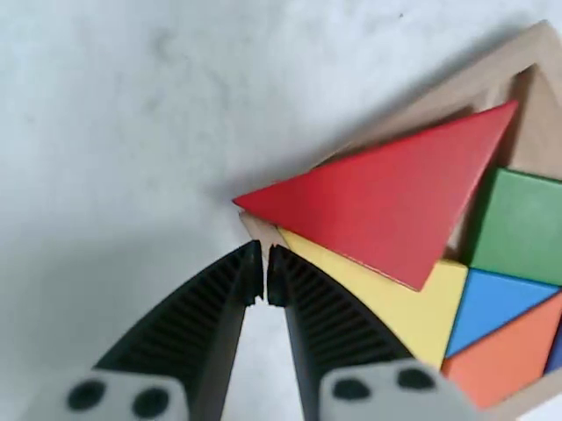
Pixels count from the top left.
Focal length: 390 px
Camera-to-red triangle near (386, 206) range? Roughly is fine. approximately 145mm
what depth is the yellow triangle near (395, 303) at
Roughly is fine. approximately 154mm
Not the pixel distance, the real one: how far is the red triangle near (386, 206) from the square wooden tray near (457, 92)? Roughly is fine. approximately 46mm
